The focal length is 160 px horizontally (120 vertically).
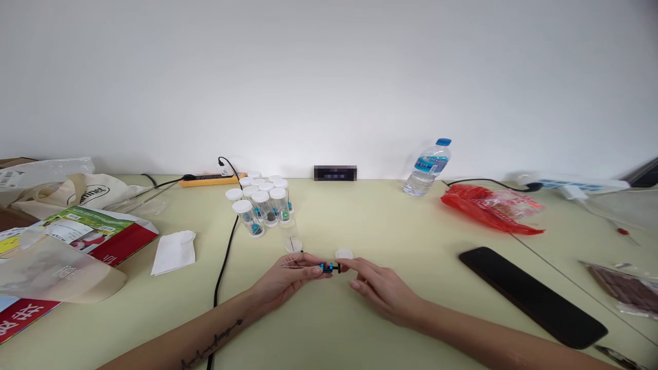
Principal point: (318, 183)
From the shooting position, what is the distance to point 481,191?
47.5 centimetres

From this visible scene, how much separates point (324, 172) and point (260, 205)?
0.296 m

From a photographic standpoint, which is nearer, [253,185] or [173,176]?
[253,185]

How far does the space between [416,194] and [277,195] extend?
0.440 meters

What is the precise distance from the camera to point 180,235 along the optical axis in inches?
14.35

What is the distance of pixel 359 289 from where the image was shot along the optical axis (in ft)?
0.743

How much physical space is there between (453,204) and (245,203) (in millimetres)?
513

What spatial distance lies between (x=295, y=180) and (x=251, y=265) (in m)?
0.374

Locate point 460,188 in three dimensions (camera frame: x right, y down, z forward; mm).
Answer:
(430, 22, 491)

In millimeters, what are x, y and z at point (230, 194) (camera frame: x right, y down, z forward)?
(-187, 31, 348)

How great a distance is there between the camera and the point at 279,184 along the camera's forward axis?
379 millimetres

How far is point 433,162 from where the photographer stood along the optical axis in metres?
0.436

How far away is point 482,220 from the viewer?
15.36 inches

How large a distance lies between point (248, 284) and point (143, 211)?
0.437 m

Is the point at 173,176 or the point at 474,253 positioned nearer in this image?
the point at 474,253

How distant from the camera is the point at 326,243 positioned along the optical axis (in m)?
0.366

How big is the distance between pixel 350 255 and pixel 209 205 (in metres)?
0.431

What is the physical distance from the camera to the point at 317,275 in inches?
10.17

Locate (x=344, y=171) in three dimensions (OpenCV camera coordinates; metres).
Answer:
(0.096, -0.054, 0.573)

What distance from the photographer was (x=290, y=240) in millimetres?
348
